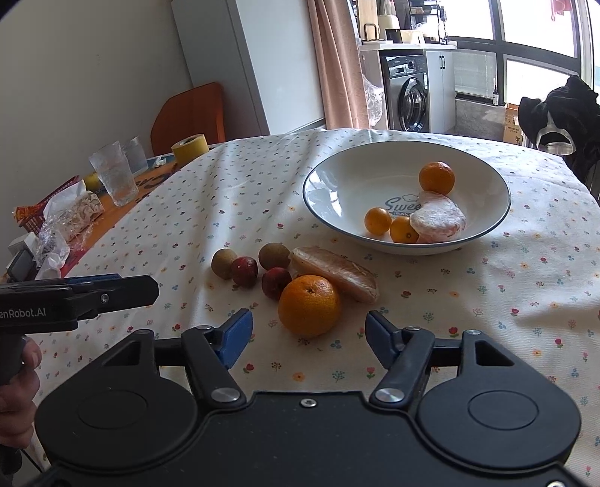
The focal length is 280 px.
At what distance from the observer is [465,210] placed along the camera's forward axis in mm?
249

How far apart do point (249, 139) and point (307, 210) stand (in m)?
0.38

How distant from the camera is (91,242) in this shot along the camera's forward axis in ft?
1.25

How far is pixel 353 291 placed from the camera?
18.2cm

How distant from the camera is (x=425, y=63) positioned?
1.62 m

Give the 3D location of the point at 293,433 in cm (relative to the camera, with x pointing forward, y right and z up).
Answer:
(4.6, -0.3, -3.6)

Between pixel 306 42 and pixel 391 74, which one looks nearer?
pixel 306 42

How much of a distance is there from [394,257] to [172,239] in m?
0.26

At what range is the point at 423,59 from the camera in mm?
1587

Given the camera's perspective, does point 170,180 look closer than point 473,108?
Yes

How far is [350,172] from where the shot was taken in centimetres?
32.2

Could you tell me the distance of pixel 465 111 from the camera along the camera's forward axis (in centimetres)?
219.6

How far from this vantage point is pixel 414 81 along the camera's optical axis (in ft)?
5.19

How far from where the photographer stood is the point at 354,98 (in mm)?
1199

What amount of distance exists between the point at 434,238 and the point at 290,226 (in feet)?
0.50

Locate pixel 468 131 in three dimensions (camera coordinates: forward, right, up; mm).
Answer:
(2293, 1610, 1160)

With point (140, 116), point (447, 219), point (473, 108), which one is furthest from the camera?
point (473, 108)

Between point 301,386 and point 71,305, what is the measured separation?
0.14 m

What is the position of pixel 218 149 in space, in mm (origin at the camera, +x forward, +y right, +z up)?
(567, -197, 215)

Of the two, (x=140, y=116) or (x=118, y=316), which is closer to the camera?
(x=118, y=316)

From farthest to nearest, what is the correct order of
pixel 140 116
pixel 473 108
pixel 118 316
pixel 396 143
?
pixel 473 108 → pixel 140 116 → pixel 396 143 → pixel 118 316

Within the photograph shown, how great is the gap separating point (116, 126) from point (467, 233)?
56.59 inches

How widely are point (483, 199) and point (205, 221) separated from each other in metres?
0.32
